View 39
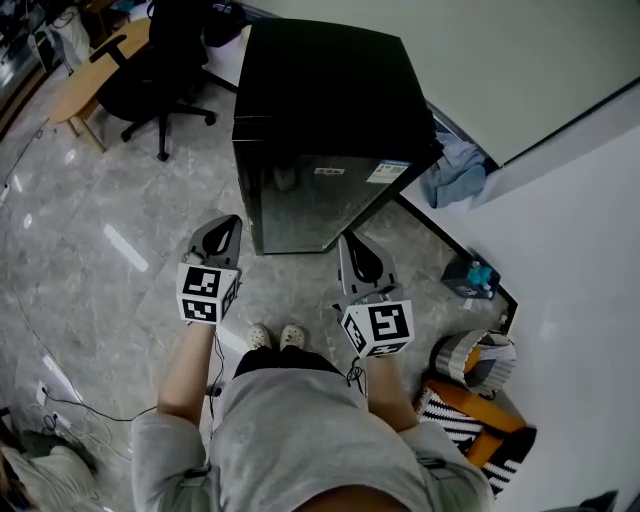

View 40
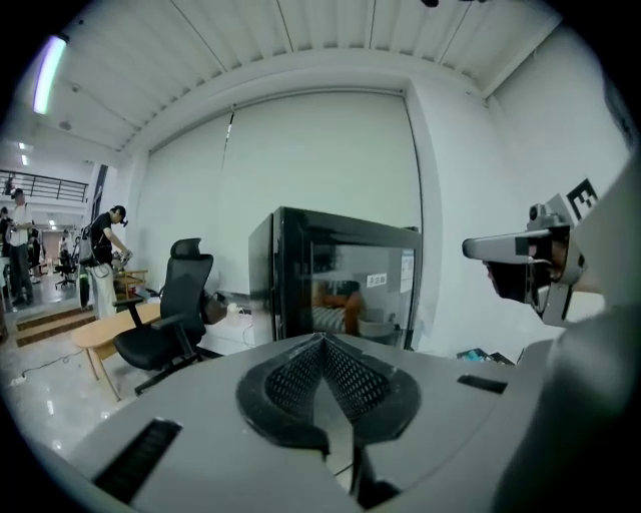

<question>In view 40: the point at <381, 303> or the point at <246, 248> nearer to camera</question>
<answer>The point at <381, 303>.</answer>
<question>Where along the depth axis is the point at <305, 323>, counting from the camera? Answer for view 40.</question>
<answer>19.6 centimetres.</answer>
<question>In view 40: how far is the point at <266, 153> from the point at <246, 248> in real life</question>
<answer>86.0 centimetres.</answer>
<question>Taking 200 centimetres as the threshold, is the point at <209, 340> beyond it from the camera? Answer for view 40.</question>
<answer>No.</answer>
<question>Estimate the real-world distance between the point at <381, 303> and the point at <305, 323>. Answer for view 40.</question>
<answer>16.7 centimetres.</answer>
